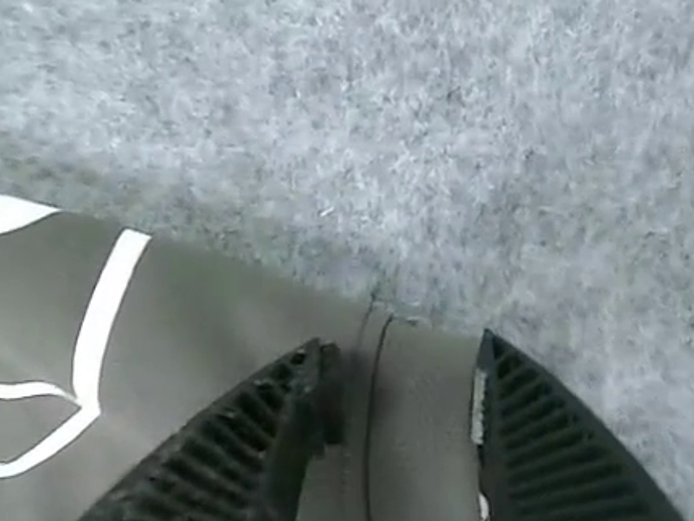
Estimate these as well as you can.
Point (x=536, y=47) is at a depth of 15 centimeters.
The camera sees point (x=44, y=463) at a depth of 16 centimeters.
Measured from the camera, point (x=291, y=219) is 16 centimeters away.
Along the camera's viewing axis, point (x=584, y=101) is 15 centimeters out.
